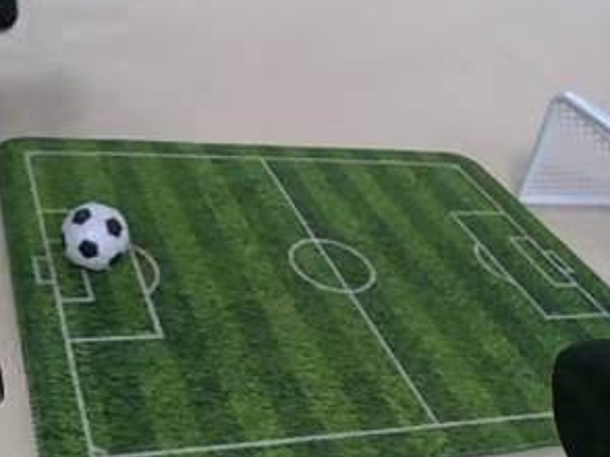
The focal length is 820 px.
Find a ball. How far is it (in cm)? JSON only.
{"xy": [98, 237], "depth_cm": 27.4}
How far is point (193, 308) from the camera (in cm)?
27.2
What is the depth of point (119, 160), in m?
0.35
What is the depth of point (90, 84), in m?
0.41
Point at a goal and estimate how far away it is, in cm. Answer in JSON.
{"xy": [590, 163], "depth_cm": 39.2}
